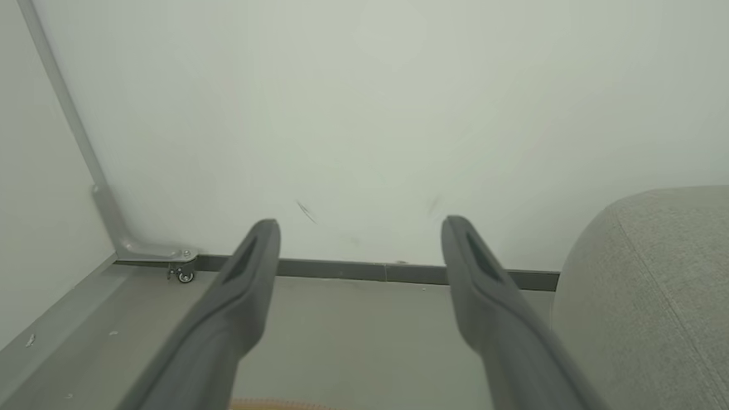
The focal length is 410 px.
The range from the camera to the spot at pixel (311, 6) is 26.6 in.
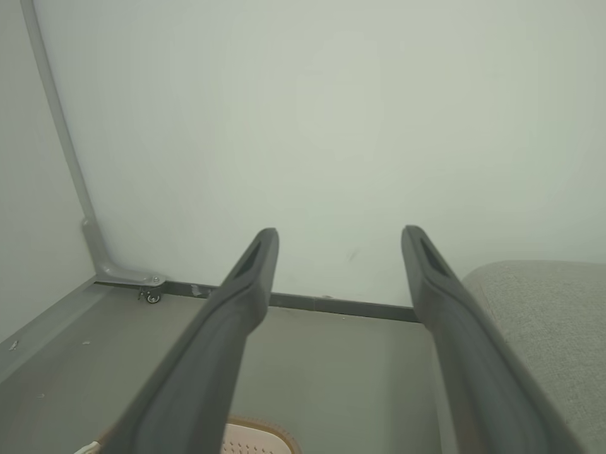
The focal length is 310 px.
The range from the camera to the spot at pixel (310, 151) is 28.2 in.
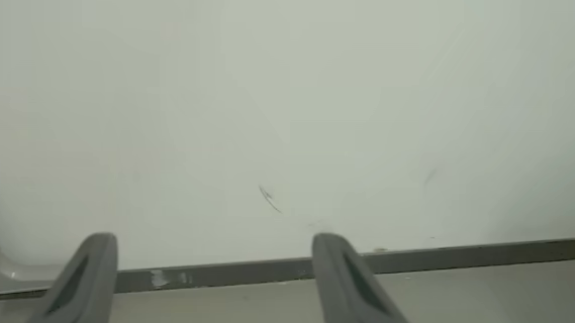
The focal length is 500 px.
The range from the camera to the spot at pixel (381, 129) is 31.9 in.
